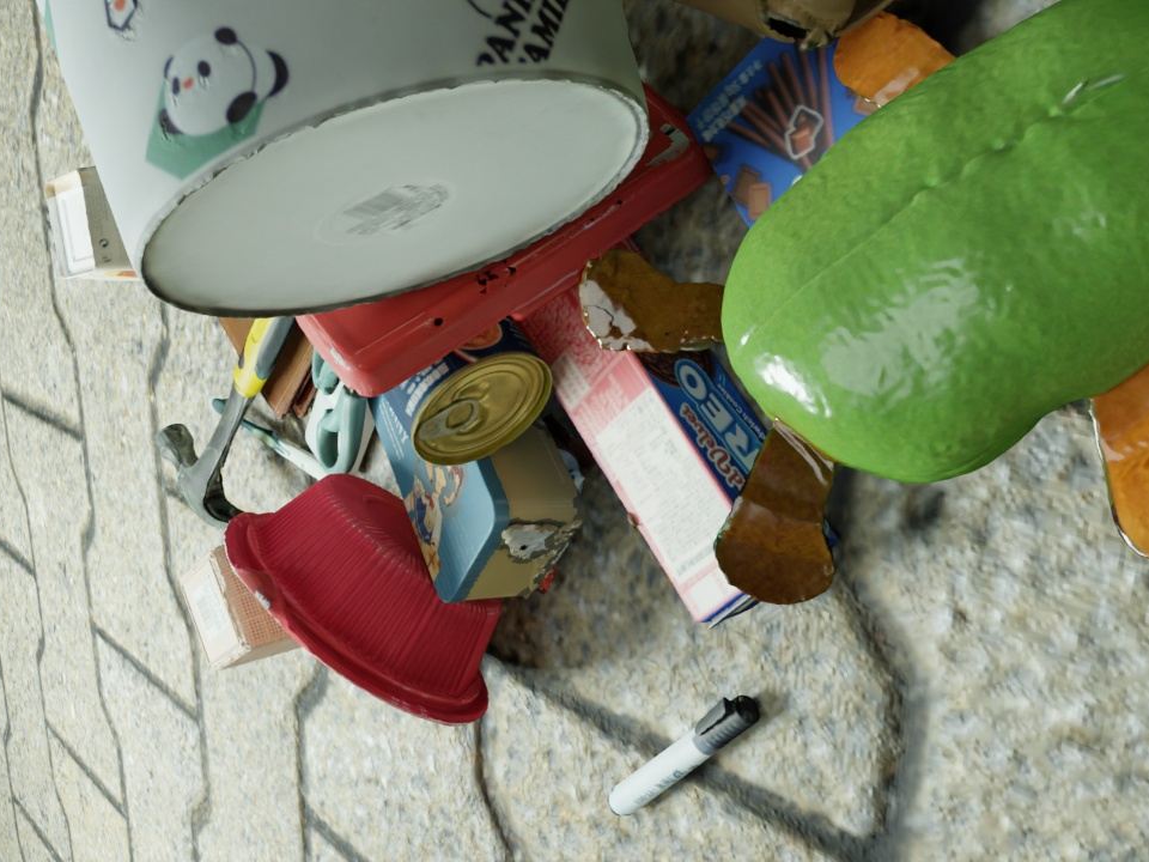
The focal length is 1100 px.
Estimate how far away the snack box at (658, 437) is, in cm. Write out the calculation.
Edge pixels: (566, 290), (754, 603)
Physical size parallel to the image plane ≈ 17.6 cm
Apparent size = √((754 − 566)² + (603 − 290)²) = 365 px
Depth = focal length × physical size ÷ apparent size = 1100 × 17.6 ÷ 365 = 53.0 cm
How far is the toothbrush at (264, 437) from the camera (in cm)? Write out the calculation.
Edge pixels: (213, 399), (326, 476)
Physical size parallel to the image plane ≈ 10.9 cm
Apparent size = √((326 − 213)² + (476 − 399)²) = 137 px
Depth = focal length × physical size ÷ apparent size = 1100 × 10.9 ÷ 137 = 87.5 cm
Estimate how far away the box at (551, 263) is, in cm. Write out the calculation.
Edge pixels: (333, 368), (693, 132)
Physical size parallel to the image plane ≈ 20.4 cm
Apparent size = √((693 − 333)² + (368 − 132)²) = 430 px
Depth = focal length × physical size ÷ apparent size = 1100 × 20.4 ÷ 430 = 52.2 cm
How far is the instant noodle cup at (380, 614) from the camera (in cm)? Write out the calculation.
Edge pixels: (283, 505), (485, 711)
Physical size parallel to the image plane ≈ 17.4 cm
Apparent size = √((485 − 283)² + (711 − 505)²) = 289 px
Depth = focal length × physical size ÷ apparent size = 1100 × 17.4 ÷ 289 = 66.2 cm
